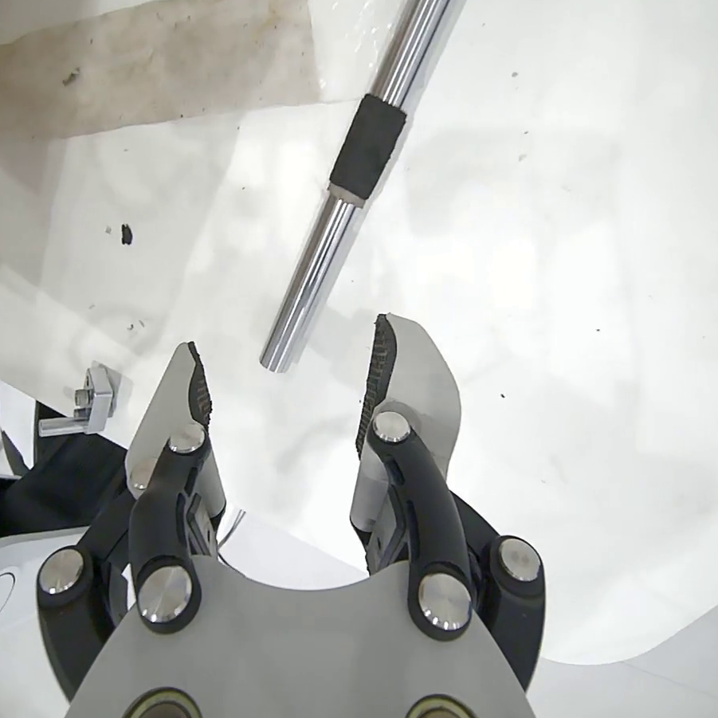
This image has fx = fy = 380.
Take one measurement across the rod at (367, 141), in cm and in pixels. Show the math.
Real span ≈ 1.8 cm
Edge pixels: (348, 133), (391, 152)
Span in pixels = √((391 − 348)² + (152 − 133)²) = 47 px
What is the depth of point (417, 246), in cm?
16.4
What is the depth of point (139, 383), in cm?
23.1
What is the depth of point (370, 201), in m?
0.162
